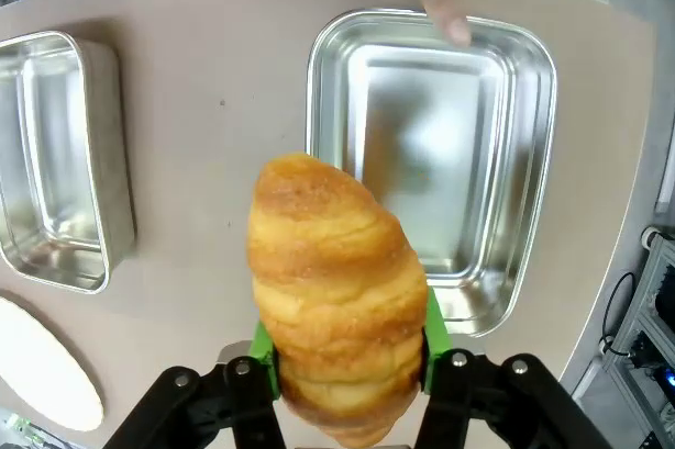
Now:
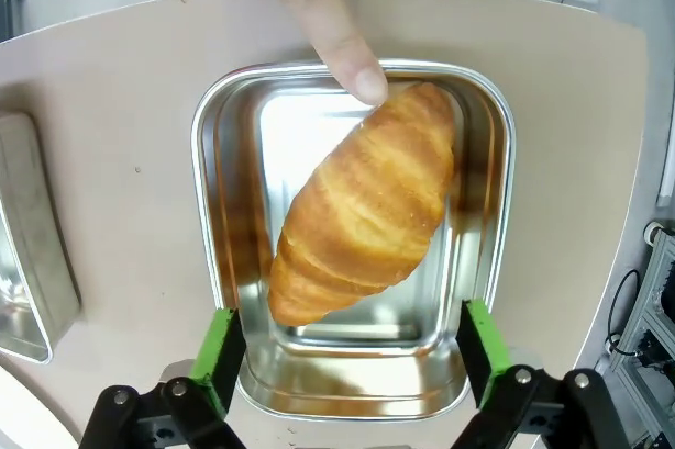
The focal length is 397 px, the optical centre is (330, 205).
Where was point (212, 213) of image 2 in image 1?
[315, 129]
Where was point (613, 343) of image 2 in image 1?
[608, 343]
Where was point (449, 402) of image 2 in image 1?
[495, 322]
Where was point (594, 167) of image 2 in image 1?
[611, 129]
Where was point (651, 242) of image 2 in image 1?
[648, 246]
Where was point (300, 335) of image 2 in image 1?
hidden
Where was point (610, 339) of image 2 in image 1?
[605, 340]
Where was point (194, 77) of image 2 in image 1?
[288, 24]
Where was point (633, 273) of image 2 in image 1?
[629, 276]
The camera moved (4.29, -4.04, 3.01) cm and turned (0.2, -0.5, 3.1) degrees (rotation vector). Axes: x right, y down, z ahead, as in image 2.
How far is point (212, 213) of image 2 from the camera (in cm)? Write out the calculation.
Match in image 1: (315, 129)
Lens distortion: small
Without the rotation = (315, 129) rotated by (-0.2, 0.5, -3.1) degrees = (314, 131)
Shift in x = 314 − 212 = 102 px
Pixels from centre = 314 − 330 = -16 px
Depth = (focal length × move right − pixels from centre × move ahead) ÷ shift = (397 × 4.29 − (-16) × 3.01) ÷ 102 = (1703.13 − (-48.16)) ÷ 102 = 1751.29 ÷ 102 = 17.2 cm
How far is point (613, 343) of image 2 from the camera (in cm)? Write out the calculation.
Match in image 1: (608, 343)
Lens distortion: too large to triangulate
Depth by eye ≈ 122.1 cm
